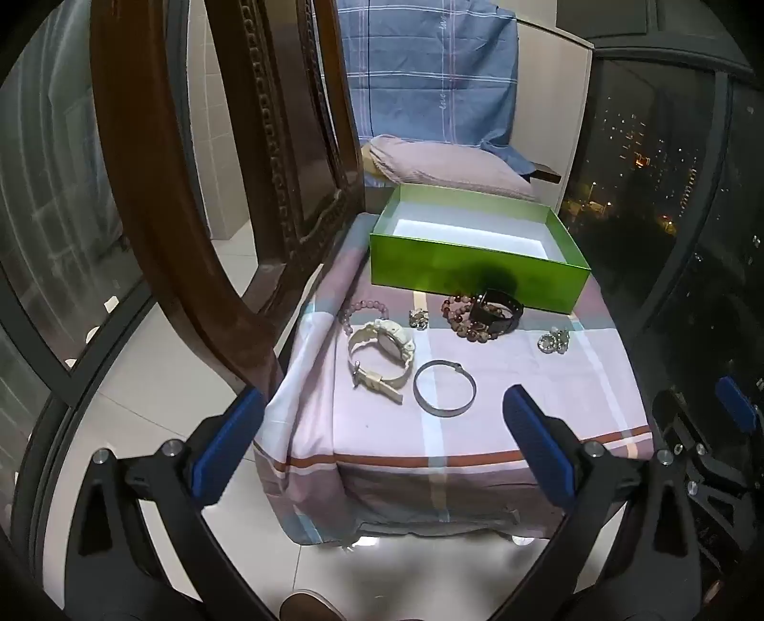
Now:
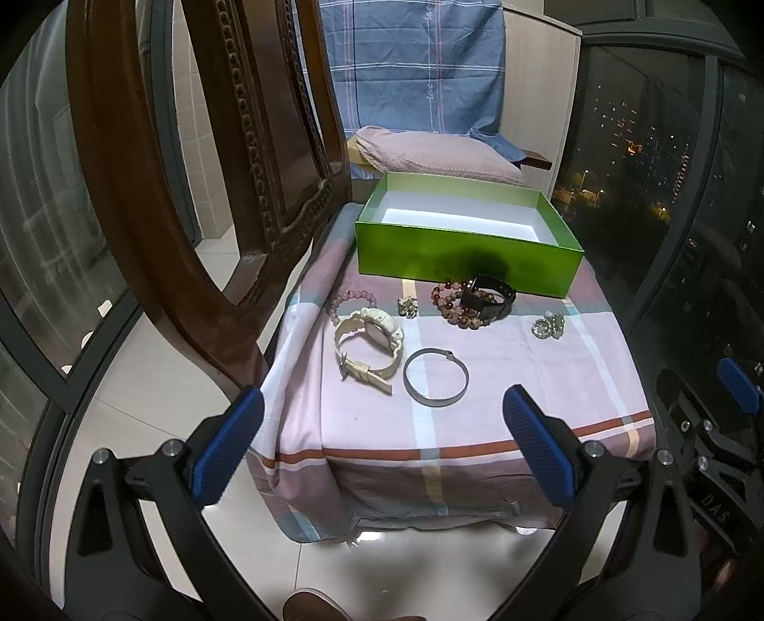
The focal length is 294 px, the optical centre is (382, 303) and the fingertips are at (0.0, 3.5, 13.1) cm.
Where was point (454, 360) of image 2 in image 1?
[462, 373]
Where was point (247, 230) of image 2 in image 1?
[265, 238]
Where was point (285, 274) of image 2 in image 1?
[301, 283]
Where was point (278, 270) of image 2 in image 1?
[295, 279]
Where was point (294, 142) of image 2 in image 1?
[308, 146]
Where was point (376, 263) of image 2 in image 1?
[388, 274]
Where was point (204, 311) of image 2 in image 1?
[222, 314]
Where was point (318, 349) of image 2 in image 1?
[331, 357]
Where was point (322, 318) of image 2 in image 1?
[335, 327]
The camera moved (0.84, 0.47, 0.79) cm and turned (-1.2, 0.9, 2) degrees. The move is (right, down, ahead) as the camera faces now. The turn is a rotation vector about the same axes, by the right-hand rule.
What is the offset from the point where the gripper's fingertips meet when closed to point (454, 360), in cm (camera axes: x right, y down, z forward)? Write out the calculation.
Match in image 1: (462, 373)
Lens distortion: small
Corrected for the turn = (462, 373) rotated by (1.2, -0.9, -2) degrees = (459, 364)
Shift in x = 459 - 454 = 5 px, too small to triangulate
Estimated depth ≈ 26.5 cm
Right of the camera ≈ 6.7 cm
Down from the camera ≈ 5.4 cm
Offset = (right, down, depth) - fingertips = (6.7, 5.4, 26.5) - (0.0, 3.5, 13.1) = (6.7, 1.9, 13.4) cm
Is that point where the fingertips would close? no
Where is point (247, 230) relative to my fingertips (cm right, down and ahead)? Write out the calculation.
Match in image 1: (265, 238)
Lens distortion: too large to triangulate
Estimated depth ≈ 21.3 cm
Right of the camera ≈ -10.8 cm
Down from the camera ≈ -5.8 cm
Offset = (right, down, depth) - fingertips = (-10.8, -5.8, 21.3) - (0.0, 3.5, 13.1) = (-10.8, -9.3, 8.2) cm
Is that point where the fingertips would close? no
